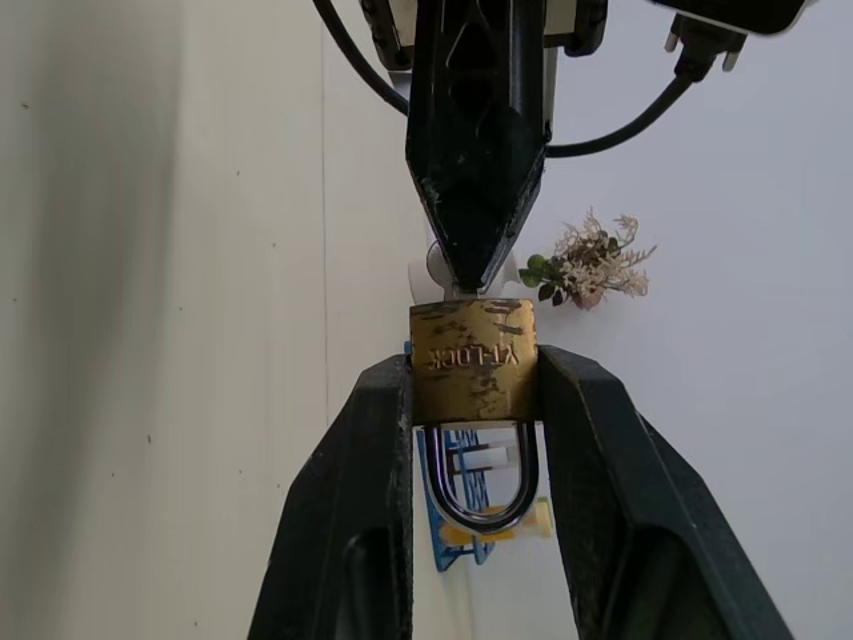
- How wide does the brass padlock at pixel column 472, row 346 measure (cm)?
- My estimate is 2.3 cm.
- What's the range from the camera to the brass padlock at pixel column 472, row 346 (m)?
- About 0.097 m from the camera.
